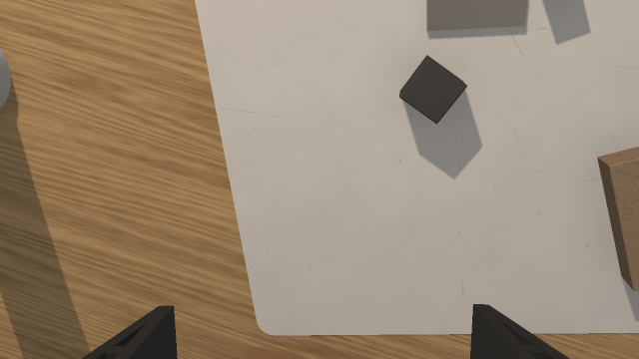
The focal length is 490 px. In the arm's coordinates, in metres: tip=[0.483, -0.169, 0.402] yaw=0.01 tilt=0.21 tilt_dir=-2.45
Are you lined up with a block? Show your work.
Block: at (432, 89)
Going straight down, the gripper lands at: (382, 110)
Offset right in the picture ≈ 0.038 m
Offset up in the picture ≈ 0.023 m
Picture right, in the arm's axes = (cos(yaw), sin(yaw)) = (cos(0.01), sin(0.01)) = (1.000, 0.010)
Picture up, in the arm's axes = (-sin(yaw), cos(yaw)) = (-0.010, 1.000)
Move = offset right × picture right + offset up × picture up = 0.038 × (1.000, 0.010) + 0.023 × (-0.010, 1.000) = (0.038, 0.023) m
New position = tip + move = (0.483, -0.169) + (0.038, 0.023) = (0.521, -0.146) m
Distance to move = √(0.038² + 0.023²) = 0.044 m
Lined up (within 0.02 m)? 0.044 ≥ 0.02, so no
